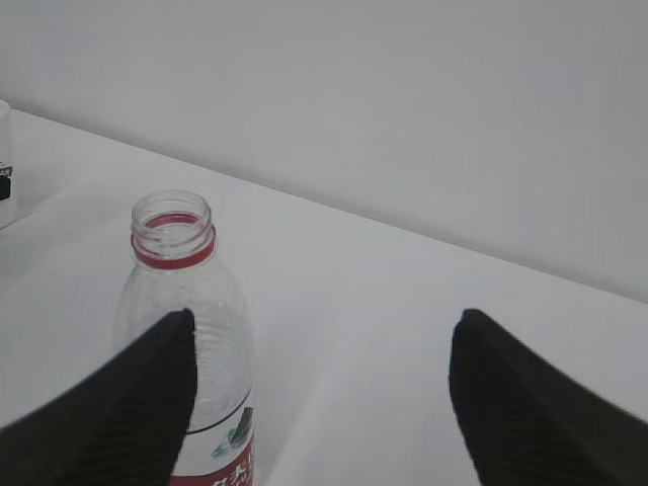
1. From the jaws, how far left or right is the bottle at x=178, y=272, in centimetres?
5.3 centimetres left
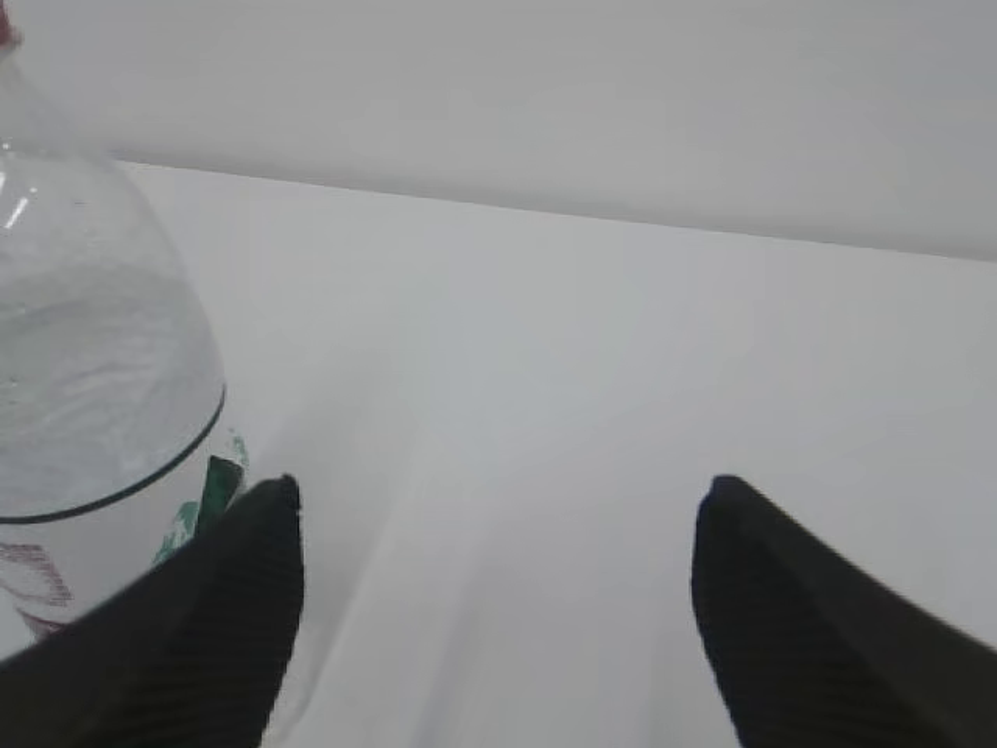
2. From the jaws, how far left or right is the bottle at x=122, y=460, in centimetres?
7.4 centimetres left
